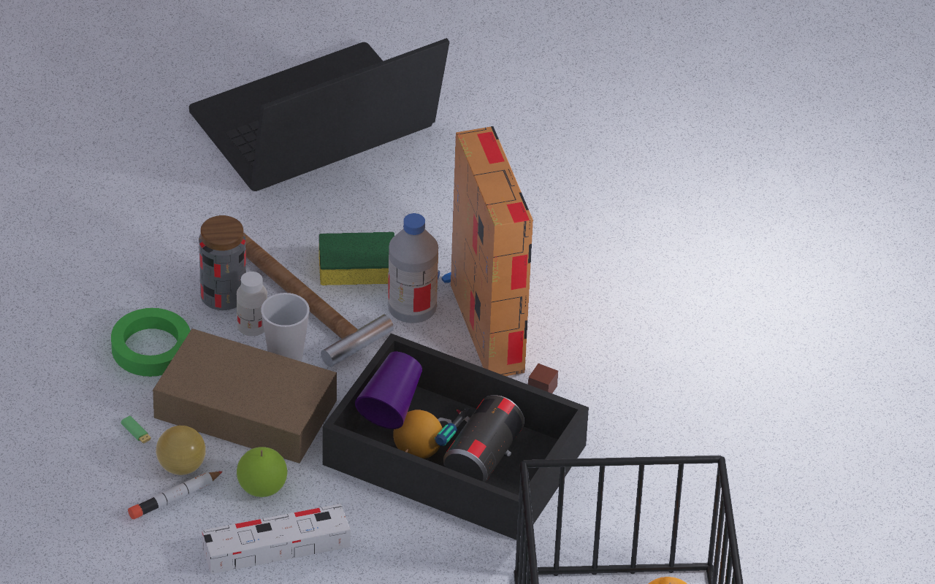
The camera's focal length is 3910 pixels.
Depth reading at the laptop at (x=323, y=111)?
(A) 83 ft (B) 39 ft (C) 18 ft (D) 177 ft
C

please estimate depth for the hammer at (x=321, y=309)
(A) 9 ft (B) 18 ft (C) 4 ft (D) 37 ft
B

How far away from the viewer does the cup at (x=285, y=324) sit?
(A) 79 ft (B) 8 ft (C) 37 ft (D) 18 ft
D

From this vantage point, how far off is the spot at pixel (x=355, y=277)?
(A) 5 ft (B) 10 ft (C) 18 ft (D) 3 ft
C

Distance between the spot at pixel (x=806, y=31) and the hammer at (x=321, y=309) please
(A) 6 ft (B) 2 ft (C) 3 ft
C

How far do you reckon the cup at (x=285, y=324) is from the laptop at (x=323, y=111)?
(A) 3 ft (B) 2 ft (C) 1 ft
C

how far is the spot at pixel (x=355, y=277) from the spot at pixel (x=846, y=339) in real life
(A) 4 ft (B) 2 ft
B

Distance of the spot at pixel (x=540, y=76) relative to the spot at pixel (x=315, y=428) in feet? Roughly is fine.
3 ft

